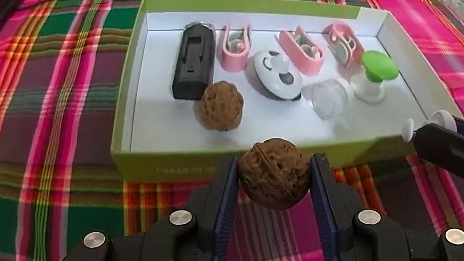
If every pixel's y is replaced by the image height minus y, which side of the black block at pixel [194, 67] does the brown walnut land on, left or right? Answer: right
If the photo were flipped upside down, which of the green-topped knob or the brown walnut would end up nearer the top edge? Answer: the brown walnut
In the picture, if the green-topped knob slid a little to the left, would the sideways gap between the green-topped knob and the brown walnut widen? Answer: no
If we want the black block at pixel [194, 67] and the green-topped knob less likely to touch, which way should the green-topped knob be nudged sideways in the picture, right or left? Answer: right
